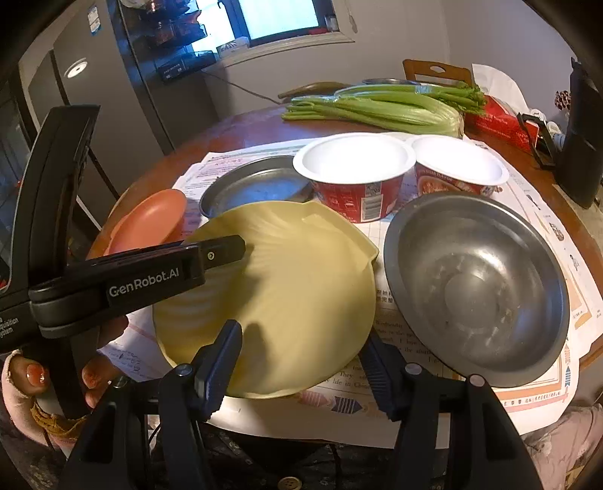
Please determine how far apart the point at [476, 314] and the point at [346, 244] are.
(A) 226 mm
(B) 109 mm
(C) 52 mm
-> B
Taking the point at [135, 397] as the closer one, how much farther is the point at [391, 261]?
(A) 29 mm
(B) 250 mm
(C) 60 mm
(D) 123 mm
-> C
How far is the point at [391, 261] to the point at [135, 397]?
(A) 276 mm
(B) 134 mm
(C) 567 mm
(D) 65 mm
-> B
I'd like the distance from the camera to the point at [476, 314].
(A) 125 mm
(B) 261 mm
-> A
Tell me the distance from the viewpoint to the point at [445, 127].
(A) 72 mm
(B) 266 mm
(C) 138 mm
(D) 513 mm
-> B
which is nearer, the point at [367, 429] or the point at [346, 244]
(A) the point at [367, 429]
(B) the point at [346, 244]
-> A
How far is the point at [445, 127] to the point at [367, 429]?
(A) 402 mm
(B) 238 mm
-> A
Check whether the distance from the camera to the point at [478, 246] exceeds 100 mm.
(A) No
(B) Yes
-> B
